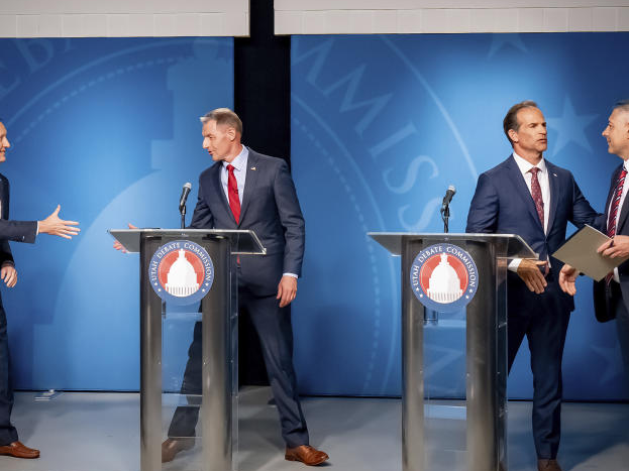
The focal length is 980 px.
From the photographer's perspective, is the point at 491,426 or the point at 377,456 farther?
the point at 377,456

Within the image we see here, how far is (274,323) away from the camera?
4.88 m

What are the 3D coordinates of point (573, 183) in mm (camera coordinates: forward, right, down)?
(4958, 1293, -262)

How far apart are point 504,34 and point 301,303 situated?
7.30 ft

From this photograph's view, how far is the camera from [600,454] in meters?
5.14

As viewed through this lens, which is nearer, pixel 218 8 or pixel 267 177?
pixel 267 177

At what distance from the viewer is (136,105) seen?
6.58 m

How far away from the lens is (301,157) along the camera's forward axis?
6.56 meters

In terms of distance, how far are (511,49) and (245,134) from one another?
1.86m

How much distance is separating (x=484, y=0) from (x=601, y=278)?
9.15ft

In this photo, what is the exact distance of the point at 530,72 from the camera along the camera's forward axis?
21.3 feet

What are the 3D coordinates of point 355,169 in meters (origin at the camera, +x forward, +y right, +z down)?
(6.56, 0.28, -0.44)

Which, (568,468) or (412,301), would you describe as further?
(568,468)

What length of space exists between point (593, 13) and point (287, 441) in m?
3.52

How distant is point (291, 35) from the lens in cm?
656

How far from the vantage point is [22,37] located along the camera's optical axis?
21.5ft

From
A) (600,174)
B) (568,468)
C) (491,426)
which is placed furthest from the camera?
(600,174)

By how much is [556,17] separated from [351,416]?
291cm

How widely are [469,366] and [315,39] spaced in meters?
3.14

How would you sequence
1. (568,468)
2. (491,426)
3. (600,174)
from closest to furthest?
(491,426) → (568,468) → (600,174)

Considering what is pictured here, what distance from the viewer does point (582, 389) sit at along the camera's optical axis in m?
6.54

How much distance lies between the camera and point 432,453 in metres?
4.11

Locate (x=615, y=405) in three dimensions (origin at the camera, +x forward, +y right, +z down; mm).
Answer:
(6449, 1942, 1103)
